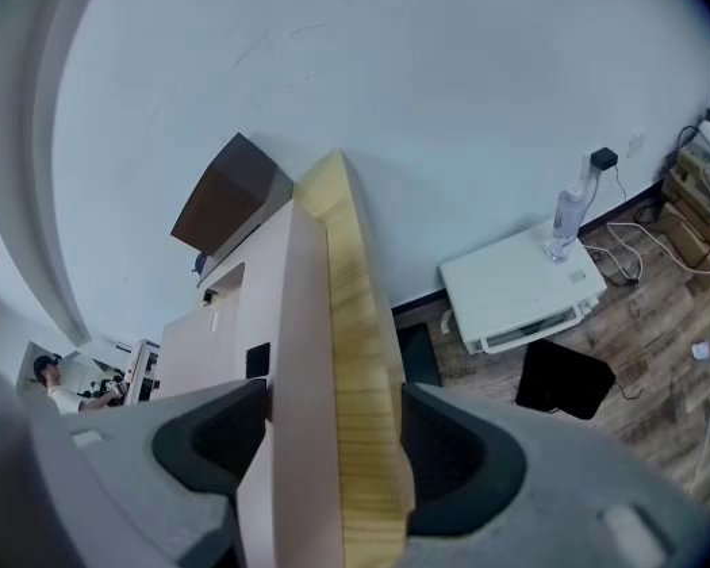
Input: how far is the point at column 463, row 244 from the point at column 152, row 321 in real life
A) 294.9cm
B) 155.5cm
Output: B
Input: how far is the point at column 164, row 287 from the point at column 267, row 407 in real life
A) 88.2cm
B) 170.1cm
Output: A
Input: how far is the point at column 171, row 164 from the point at column 319, row 214 in real life
A) 15.2cm
B) 23.6cm
C) 56.6cm
D) 36.5cm
Output: D
Input: For this photo, is the point at column 319, row 214 or the point at column 164, row 287 closer to the camera?
A) the point at column 164, row 287
B) the point at column 319, row 214
Output: B
Input: The point at column 171, row 164 or the point at column 152, row 321, farther from camera?
A) the point at column 152, row 321
B) the point at column 171, row 164
Output: A
Input: Give me the range from the camera to the point at column 267, row 407.
A) 6.1cm
B) 8.8cm
Output: B
